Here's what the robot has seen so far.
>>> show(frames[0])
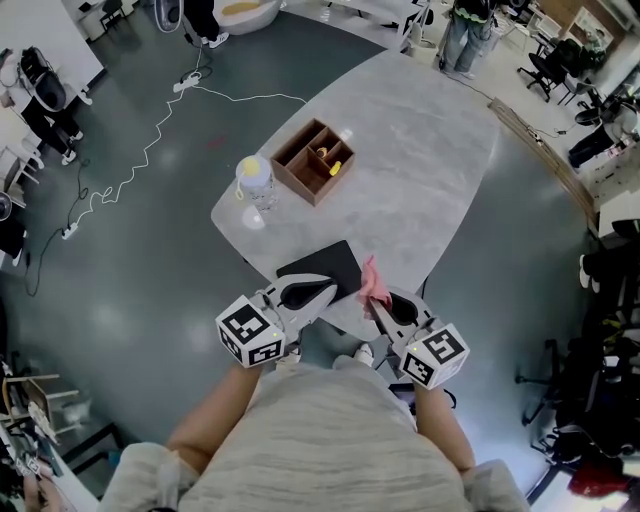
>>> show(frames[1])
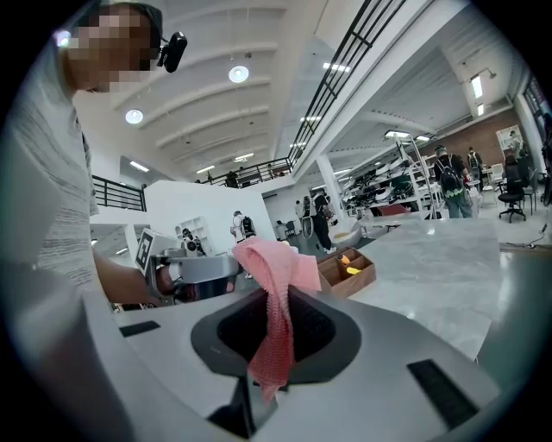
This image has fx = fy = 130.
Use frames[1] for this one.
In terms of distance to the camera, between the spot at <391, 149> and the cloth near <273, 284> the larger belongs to the spot at <391, 149>.
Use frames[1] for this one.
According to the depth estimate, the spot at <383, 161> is 1.98 m from the camera.
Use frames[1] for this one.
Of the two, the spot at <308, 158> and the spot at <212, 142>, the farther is the spot at <212, 142>.
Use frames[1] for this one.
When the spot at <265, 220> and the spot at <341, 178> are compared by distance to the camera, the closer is the spot at <341, 178>.
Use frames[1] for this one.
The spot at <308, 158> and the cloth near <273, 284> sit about 4.43 m from each other.
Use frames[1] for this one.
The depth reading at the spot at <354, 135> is 2.99 m.
